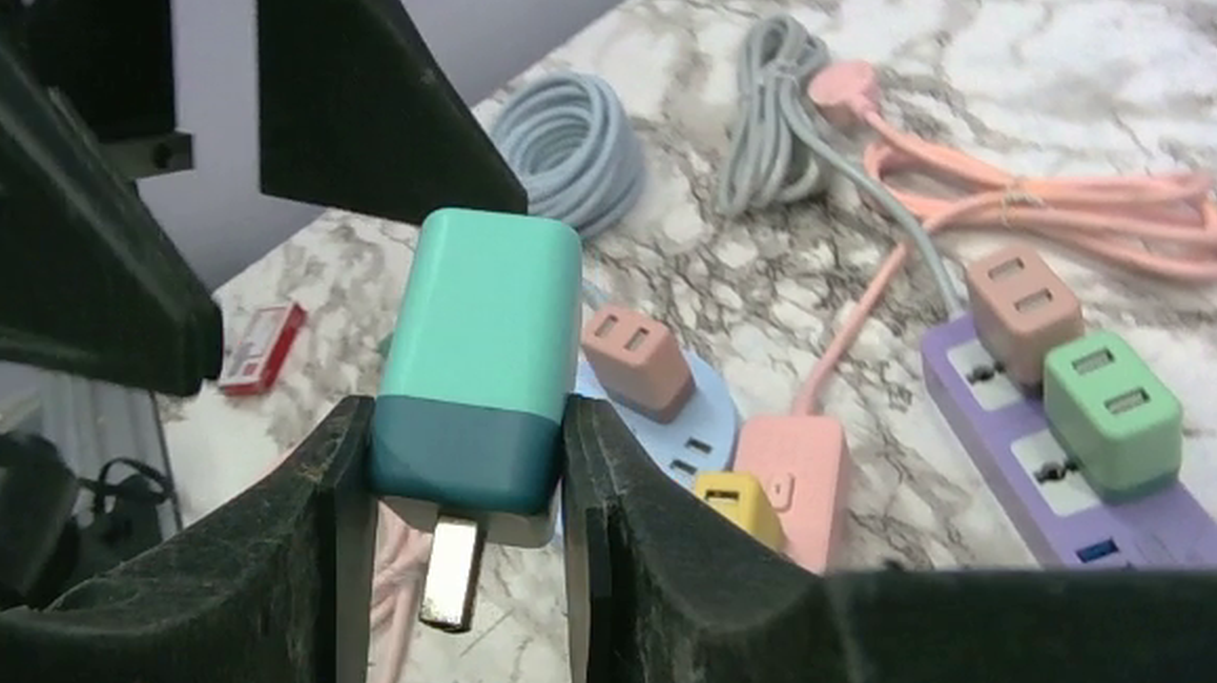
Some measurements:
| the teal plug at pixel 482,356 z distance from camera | 12.7 cm |
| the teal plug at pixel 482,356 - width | 2.5 cm |
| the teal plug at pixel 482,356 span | 5.9 cm |
